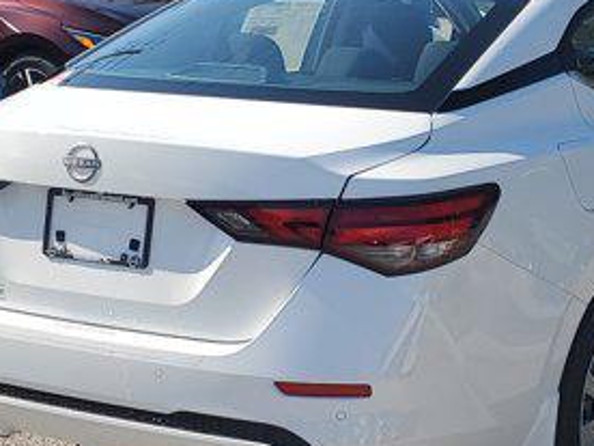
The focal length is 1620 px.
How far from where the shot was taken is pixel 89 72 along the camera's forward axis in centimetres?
482

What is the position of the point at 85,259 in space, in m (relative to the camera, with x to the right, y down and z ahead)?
(-0.53, 0.09, 4.11)

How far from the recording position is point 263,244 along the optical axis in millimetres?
3848

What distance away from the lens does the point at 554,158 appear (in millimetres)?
4200

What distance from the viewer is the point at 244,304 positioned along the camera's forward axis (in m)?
3.86

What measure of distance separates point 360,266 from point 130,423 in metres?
0.70

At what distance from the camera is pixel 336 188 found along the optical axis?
12.5 feet

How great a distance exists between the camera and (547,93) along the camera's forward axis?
440cm

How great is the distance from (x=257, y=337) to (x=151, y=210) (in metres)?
0.44

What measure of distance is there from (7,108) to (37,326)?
737 millimetres

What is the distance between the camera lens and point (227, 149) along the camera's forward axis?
394 cm

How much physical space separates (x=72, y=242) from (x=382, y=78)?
94 centimetres

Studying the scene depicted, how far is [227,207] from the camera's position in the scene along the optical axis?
3.88 m

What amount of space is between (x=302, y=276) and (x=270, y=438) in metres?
0.39

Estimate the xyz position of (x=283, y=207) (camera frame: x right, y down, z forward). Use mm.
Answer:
(-32, -36, 3822)

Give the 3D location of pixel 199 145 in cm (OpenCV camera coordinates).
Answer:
(-24, -19, 398)

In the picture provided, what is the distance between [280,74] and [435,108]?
0.60m

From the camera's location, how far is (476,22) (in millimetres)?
4518
